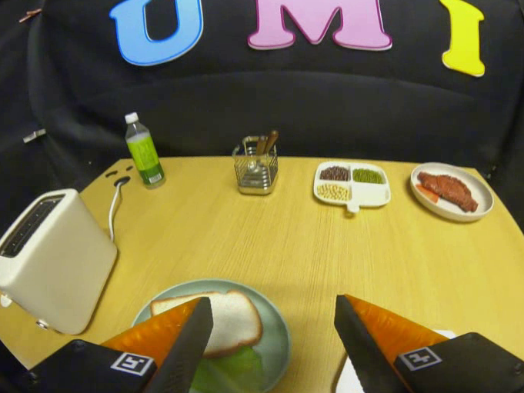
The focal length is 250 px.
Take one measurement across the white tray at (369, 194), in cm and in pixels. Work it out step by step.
Real size ≈ 16.1 cm
Opposite edges: (313, 183), (390, 191)
Size in the image = √((390 - 313)² + (191 - 183)²) = 77 px
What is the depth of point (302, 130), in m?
0.66
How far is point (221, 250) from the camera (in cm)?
41.2
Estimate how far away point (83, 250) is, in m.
0.29
